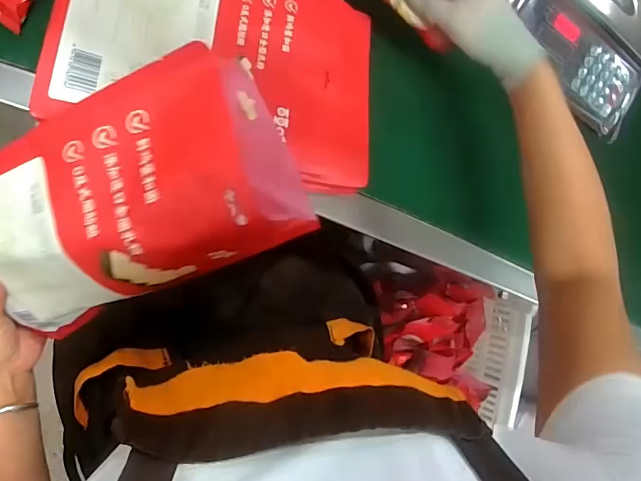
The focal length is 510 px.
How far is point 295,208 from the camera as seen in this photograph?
0.34 metres

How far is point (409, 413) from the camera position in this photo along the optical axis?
0.875ft

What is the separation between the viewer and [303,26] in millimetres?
497

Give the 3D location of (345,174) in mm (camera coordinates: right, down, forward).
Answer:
(27, -67, 515)

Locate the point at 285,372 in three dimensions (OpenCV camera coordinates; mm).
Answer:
(-19, 81, 303)

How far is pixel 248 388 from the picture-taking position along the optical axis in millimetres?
291

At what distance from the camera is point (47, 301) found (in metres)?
0.34

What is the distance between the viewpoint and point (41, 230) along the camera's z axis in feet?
0.94

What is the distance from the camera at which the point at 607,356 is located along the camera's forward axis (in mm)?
339

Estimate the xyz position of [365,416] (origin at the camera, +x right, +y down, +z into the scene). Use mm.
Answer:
(28, 94, 263)

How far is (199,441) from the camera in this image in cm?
24.9

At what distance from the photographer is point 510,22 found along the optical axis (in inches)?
15.34
